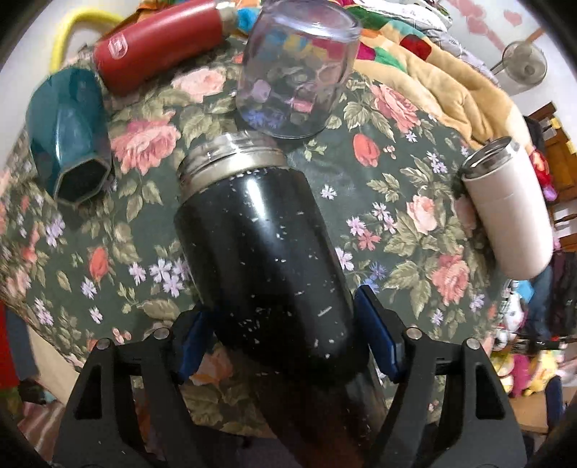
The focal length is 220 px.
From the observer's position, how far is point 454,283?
0.156 meters

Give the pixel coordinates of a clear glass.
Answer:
(299, 68)

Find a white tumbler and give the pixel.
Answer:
(505, 208)

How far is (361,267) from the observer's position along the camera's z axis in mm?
140

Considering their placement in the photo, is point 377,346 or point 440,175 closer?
point 377,346

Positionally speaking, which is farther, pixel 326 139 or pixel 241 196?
pixel 326 139

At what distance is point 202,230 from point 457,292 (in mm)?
212

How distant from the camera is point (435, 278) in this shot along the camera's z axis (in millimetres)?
152

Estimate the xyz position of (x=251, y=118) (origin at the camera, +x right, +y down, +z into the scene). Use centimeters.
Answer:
(-2.5, -7.7, 13.5)

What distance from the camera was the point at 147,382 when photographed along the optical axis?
4.5 centimetres

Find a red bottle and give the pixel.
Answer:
[158, 43]

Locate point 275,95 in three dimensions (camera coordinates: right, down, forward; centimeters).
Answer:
(-0.8, -7.7, 10.8)

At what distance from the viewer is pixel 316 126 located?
140mm

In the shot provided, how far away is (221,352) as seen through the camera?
11.5cm

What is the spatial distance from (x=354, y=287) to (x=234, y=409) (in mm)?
117

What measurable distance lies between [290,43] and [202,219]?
90 millimetres

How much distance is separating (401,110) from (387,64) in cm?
25.4

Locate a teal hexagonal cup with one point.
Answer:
(68, 133)

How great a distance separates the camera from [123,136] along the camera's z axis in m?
0.123

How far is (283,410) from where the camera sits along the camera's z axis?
0.222 ft

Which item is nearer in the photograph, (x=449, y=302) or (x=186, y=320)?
(x=186, y=320)

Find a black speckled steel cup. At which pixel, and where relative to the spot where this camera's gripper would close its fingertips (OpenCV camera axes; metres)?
(267, 259), offset (-0.007, -0.026, -0.061)
